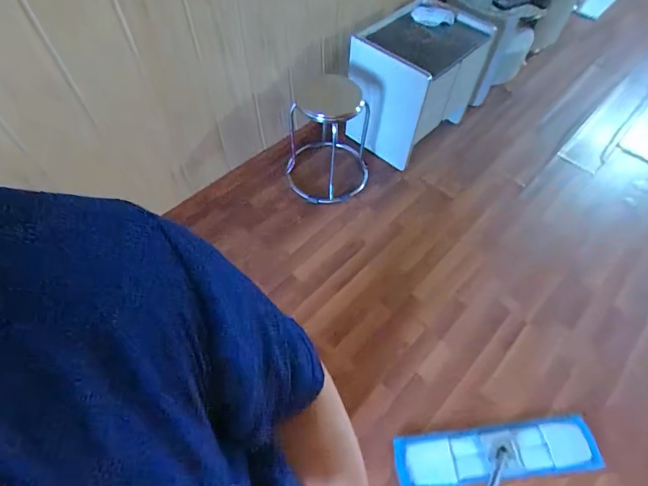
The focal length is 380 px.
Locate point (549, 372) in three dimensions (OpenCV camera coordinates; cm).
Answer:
(75.9, 43.5, 128.1)

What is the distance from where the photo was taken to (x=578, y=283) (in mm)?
1473

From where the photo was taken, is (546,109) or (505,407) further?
(546,109)

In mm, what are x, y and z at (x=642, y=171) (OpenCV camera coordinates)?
(1503, -338, 1797)

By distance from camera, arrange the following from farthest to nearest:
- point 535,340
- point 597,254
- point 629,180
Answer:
point 629,180
point 597,254
point 535,340

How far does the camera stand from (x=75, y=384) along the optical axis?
193 millimetres

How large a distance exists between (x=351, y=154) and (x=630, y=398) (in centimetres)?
134.9

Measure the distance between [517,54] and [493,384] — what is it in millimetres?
1552

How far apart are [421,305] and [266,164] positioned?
3.042 ft

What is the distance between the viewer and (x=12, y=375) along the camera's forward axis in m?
0.181

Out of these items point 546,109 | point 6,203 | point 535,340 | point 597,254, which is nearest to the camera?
point 6,203

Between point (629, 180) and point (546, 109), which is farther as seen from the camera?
point (546, 109)

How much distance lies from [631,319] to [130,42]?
1866 millimetres

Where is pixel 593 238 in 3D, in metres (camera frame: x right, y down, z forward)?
(1.126, -0.019, 1.591)

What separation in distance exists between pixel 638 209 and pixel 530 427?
3.907ft

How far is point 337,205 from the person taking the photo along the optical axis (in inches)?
66.14

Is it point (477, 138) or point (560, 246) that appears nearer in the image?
point (560, 246)

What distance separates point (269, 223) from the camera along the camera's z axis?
1.732m

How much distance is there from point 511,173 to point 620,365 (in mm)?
869

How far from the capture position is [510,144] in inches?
70.52

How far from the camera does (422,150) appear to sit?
1.835 metres

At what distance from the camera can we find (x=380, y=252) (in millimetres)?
1579

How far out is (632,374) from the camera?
48.37 inches
